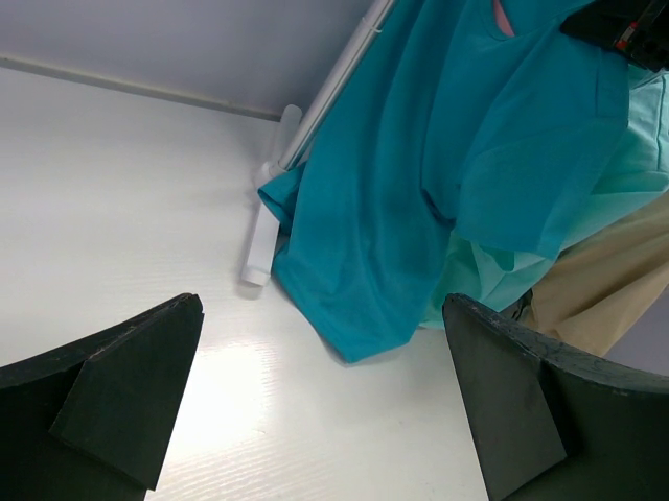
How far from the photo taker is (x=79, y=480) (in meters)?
0.081

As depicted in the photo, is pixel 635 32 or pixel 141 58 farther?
pixel 141 58

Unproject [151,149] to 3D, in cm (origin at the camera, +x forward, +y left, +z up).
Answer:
(51.9, 23.8, 13.6)

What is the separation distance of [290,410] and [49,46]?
0.537m

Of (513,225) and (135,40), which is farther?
(135,40)

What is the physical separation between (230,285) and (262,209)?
120mm

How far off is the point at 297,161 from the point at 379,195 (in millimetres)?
121

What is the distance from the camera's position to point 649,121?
39.1 centimetres

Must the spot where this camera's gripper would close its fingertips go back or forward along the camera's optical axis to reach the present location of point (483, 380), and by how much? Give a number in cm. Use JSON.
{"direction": "back", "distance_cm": 3.6}

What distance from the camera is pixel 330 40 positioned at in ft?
2.093

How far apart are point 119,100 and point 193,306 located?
0.517 metres

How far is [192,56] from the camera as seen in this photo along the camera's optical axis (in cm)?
58.5

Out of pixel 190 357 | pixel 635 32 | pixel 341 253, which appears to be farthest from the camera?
pixel 341 253

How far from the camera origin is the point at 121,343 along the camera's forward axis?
0.096 meters

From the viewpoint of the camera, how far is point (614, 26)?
34.7 cm

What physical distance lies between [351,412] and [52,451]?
39.9 centimetres

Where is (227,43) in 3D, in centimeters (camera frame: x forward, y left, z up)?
(58.6, 15.9, 30.8)

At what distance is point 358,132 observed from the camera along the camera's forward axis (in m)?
0.567

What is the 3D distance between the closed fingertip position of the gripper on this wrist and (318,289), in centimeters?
33.8

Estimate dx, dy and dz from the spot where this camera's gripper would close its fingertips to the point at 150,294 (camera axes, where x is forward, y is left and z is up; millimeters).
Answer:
(259, 182, -22)

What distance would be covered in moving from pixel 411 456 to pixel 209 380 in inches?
9.25

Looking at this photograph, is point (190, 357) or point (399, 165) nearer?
point (190, 357)

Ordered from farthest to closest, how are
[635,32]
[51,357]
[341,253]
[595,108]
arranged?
1. [341,253]
2. [595,108]
3. [635,32]
4. [51,357]

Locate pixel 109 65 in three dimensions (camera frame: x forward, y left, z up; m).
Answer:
(0.555, 0.313, 0.263)

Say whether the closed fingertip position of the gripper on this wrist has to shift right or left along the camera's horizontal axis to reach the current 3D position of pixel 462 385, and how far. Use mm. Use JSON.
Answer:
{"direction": "right", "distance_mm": 46}

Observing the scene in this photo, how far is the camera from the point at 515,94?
42.3 centimetres

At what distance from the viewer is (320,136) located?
0.557 metres
